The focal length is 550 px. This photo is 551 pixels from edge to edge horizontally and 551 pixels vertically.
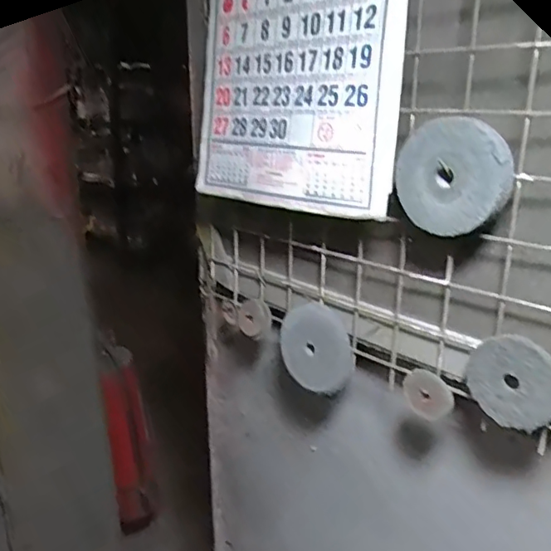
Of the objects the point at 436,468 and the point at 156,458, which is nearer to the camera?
the point at 436,468

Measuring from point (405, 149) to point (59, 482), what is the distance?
1.68m

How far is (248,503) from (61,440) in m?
0.99

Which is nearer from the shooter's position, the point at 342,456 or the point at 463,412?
the point at 463,412

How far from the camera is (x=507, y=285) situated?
0.50 m

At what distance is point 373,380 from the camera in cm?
65.3

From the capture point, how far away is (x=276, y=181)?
2.023ft

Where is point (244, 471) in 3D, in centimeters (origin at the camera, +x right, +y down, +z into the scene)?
(-5.3, 33.5, 93.5)

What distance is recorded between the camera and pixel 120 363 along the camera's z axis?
5.507 ft

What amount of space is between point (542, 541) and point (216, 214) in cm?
55.8

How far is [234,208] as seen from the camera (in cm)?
73.0

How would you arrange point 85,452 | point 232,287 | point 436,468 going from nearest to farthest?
point 436,468, point 232,287, point 85,452

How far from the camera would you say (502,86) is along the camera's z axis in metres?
0.52

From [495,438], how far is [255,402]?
1.257ft

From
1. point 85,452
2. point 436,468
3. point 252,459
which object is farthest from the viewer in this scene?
point 85,452

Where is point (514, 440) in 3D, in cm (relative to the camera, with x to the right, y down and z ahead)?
(24.8, 17.0, 56.6)

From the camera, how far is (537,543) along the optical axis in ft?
2.00

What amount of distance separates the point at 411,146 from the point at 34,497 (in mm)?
1681

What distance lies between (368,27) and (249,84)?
16.8 cm

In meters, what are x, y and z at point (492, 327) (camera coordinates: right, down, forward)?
(0.209, 0.050, 0.526)

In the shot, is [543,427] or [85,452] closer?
[543,427]

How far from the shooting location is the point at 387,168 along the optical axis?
1.741 feet

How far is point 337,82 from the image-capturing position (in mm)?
541
